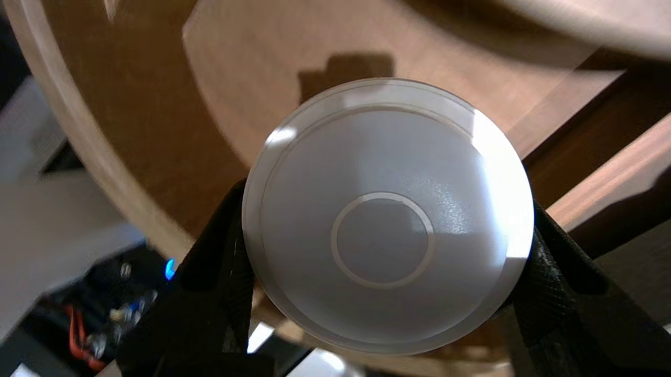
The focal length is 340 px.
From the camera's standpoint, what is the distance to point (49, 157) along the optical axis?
0.29 meters

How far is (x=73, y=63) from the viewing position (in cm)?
17.4

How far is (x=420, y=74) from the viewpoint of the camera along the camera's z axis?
22.2cm

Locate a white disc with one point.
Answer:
(387,172)
